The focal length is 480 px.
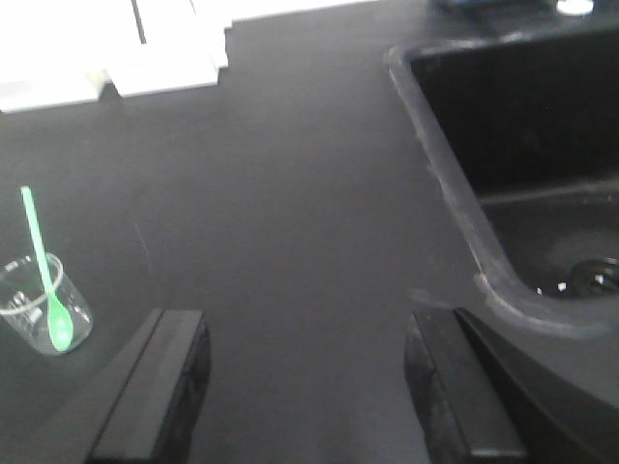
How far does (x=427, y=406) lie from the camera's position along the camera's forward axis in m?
0.100

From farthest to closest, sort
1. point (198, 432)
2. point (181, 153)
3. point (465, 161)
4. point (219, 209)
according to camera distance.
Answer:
point (465, 161) → point (181, 153) → point (219, 209) → point (198, 432)

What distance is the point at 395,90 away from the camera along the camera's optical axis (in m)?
0.559

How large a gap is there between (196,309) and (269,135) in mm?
225

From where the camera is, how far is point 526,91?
2.233ft

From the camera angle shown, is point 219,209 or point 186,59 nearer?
point 219,209

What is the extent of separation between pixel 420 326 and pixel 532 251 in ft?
2.334

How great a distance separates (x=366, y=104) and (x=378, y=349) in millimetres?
307

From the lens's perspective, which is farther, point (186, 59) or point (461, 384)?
point (186, 59)

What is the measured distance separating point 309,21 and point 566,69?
36.6 centimetres

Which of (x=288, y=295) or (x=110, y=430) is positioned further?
(x=288, y=295)

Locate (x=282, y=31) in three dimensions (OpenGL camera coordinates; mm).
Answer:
(-36, 270, -700)

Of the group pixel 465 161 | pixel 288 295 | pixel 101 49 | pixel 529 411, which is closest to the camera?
pixel 529 411

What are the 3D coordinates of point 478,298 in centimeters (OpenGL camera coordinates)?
(12.2, -5.9, -34.4)

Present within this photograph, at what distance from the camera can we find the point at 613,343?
307 mm

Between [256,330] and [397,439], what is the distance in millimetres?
119

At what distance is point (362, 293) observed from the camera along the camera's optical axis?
0.357 m

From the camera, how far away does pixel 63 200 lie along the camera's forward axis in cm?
47.0

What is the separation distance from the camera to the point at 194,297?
0.371m

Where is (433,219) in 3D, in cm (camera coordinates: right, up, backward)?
(10.6, -0.3, -40.3)

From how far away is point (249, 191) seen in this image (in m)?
0.455

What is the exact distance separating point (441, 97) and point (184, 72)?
347 millimetres

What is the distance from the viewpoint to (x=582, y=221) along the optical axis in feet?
2.531
